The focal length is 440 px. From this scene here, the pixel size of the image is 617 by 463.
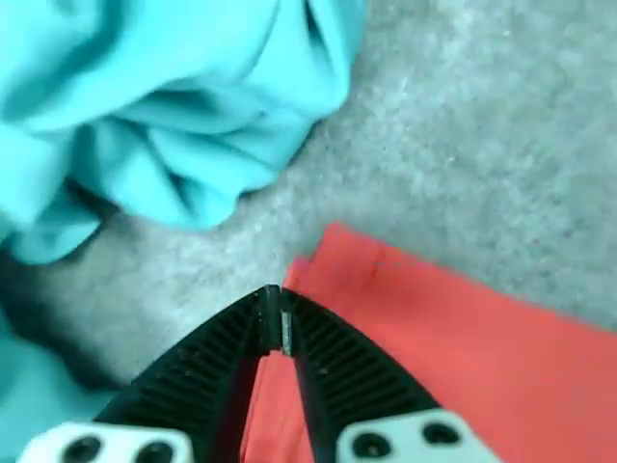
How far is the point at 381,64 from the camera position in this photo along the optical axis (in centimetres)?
11.9

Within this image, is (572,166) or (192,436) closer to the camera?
(192,436)

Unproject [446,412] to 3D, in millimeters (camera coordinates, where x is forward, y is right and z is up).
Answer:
(79, 27, -33)

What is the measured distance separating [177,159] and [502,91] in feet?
0.295

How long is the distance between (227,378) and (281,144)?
0.194ft

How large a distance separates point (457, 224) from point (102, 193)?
0.335 ft

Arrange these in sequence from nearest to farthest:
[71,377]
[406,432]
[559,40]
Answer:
[406,432] → [559,40] → [71,377]

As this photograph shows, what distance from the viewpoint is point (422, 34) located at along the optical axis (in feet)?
0.382

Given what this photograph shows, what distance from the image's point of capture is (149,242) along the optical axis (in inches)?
5.34

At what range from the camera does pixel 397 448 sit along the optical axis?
72 mm

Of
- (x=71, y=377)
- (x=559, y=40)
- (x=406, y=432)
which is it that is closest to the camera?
(x=406, y=432)

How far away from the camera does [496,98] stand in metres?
0.122

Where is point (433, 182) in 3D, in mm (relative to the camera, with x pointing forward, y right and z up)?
(130, 40, 13)

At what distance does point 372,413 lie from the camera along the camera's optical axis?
82 millimetres

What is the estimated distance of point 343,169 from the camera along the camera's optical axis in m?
0.128

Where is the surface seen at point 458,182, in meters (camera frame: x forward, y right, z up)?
(0.131, 0.048, 0.013)

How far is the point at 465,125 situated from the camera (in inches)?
4.94

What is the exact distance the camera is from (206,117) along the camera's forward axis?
0.341 feet

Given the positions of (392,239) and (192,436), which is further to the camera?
(392,239)

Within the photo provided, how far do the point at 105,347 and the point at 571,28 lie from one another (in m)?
0.169

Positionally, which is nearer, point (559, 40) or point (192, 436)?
point (192, 436)

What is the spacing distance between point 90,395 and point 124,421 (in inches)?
3.15

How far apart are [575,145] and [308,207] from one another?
3.08 inches
